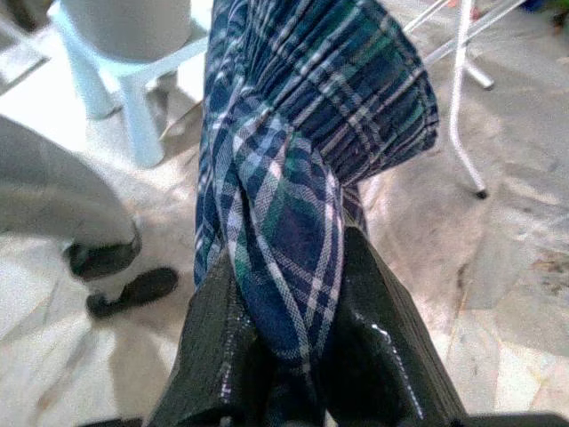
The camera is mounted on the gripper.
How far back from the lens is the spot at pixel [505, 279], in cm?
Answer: around 96 cm
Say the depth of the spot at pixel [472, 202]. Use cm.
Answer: around 108 cm
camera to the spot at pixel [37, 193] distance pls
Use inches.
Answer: around 14 in
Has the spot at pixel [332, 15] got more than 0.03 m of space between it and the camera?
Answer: yes
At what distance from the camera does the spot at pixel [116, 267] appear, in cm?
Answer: around 53 cm
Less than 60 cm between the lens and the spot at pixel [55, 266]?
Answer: no
